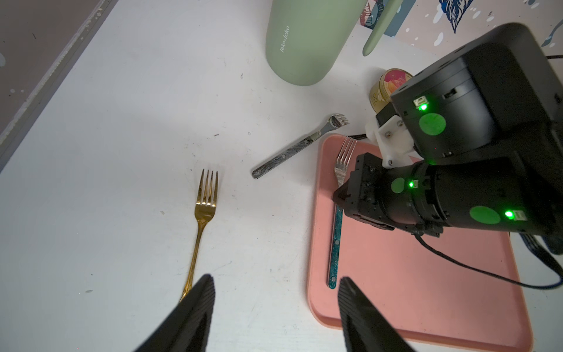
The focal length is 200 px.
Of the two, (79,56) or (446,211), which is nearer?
(446,211)

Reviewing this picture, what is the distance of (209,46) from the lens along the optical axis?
360mm

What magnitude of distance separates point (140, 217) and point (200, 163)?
0.320ft

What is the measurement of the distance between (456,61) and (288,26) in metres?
0.242

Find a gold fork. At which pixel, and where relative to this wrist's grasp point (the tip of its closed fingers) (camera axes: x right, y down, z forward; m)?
(204,210), offset (-0.100, -0.002, 0.173)

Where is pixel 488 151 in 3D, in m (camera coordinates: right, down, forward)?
(0.120, -0.011, 0.112)

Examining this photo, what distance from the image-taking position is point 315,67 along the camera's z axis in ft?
1.106

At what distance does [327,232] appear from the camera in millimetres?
296

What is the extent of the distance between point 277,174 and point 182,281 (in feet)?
0.596

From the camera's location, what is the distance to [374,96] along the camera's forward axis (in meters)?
0.395

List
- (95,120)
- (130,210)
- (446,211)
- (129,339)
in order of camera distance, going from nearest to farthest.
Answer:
(446,211)
(129,339)
(130,210)
(95,120)

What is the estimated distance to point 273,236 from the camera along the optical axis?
279mm

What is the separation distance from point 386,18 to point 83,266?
0.456 m

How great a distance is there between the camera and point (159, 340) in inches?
2.37

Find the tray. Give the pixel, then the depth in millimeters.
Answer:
(411,275), 305 millimeters

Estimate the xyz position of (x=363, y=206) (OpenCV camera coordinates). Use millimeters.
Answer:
(86, 32, 200)

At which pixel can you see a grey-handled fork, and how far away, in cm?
[286,157], 31.2 cm

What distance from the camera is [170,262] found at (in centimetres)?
24.2

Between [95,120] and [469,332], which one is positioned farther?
[469,332]

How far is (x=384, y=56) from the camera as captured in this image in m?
0.468
